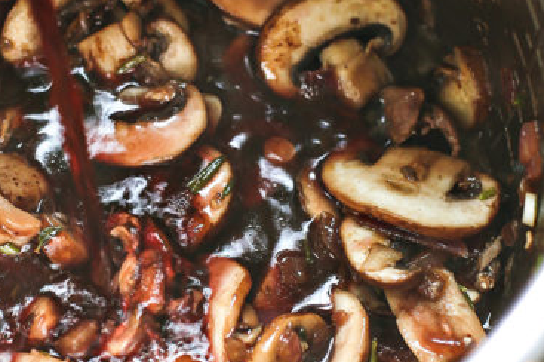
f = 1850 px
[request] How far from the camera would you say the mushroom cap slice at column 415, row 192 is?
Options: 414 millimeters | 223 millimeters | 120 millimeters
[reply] 414 millimeters
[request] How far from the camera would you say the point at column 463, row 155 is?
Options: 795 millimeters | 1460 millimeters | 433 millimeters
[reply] 433 millimeters
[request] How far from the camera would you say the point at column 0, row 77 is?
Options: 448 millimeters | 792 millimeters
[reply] 448 millimeters
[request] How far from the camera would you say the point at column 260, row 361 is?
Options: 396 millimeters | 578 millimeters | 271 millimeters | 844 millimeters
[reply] 396 millimeters
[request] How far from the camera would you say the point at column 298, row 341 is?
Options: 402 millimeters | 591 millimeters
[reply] 402 millimeters
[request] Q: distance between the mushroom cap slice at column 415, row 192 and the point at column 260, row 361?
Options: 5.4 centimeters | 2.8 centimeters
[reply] 5.4 centimeters
